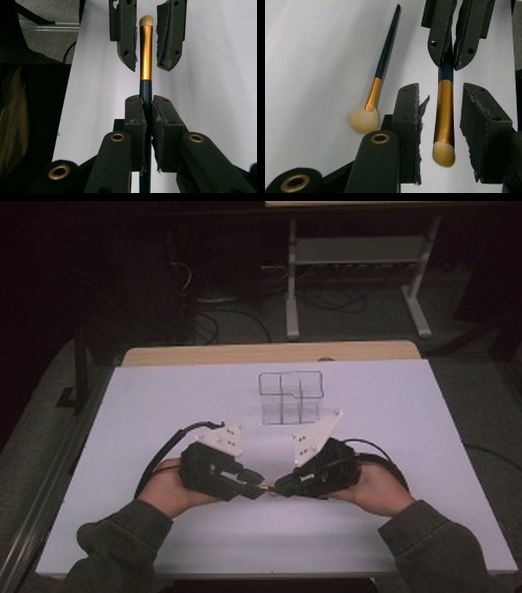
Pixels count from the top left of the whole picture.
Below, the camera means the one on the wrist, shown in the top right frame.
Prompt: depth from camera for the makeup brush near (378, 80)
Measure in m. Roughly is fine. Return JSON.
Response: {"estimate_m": 0.23}

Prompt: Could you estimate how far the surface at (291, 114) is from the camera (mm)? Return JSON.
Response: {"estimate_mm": 221}

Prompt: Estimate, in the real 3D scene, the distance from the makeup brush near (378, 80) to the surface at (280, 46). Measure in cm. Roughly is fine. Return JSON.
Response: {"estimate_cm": 11}

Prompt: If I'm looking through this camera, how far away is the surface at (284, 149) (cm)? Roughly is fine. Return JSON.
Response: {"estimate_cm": 21}

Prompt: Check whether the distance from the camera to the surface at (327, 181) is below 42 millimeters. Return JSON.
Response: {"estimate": false}

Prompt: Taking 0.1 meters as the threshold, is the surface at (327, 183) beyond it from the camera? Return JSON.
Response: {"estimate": false}

